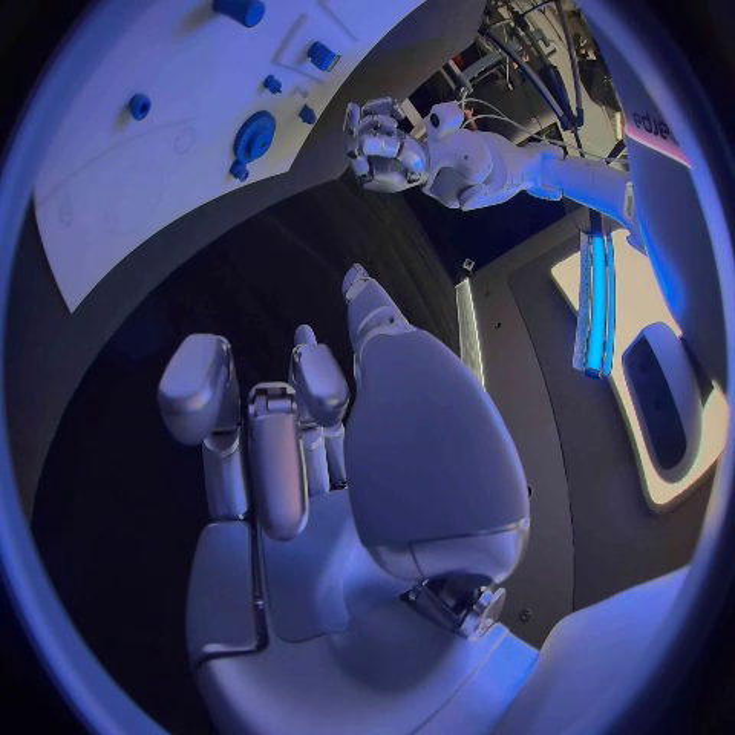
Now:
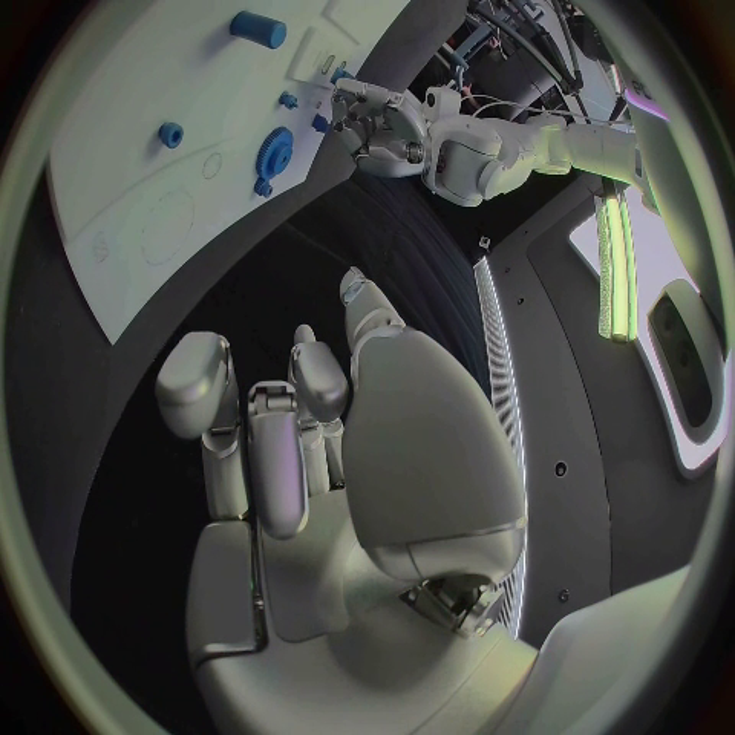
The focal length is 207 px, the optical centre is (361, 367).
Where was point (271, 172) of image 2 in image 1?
[249, 155]
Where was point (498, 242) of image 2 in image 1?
[482, 266]
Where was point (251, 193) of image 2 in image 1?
[227, 175]
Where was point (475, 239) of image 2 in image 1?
[460, 260]
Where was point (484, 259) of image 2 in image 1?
[467, 281]
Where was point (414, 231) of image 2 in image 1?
[399, 243]
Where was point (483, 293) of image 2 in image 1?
[462, 313]
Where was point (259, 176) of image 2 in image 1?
[236, 159]
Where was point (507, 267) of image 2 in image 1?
[488, 291]
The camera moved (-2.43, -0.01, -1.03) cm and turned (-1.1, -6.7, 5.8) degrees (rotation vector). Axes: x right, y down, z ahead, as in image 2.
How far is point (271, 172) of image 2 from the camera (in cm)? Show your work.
Same point in image 1: (249, 155)
Lens distortion: too large to triangulate
Estimated depth: about 20.9 cm
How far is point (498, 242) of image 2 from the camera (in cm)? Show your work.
Same point in image 1: (482, 266)
Lens distortion: too large to triangulate
Estimated depth: about 250.4 cm
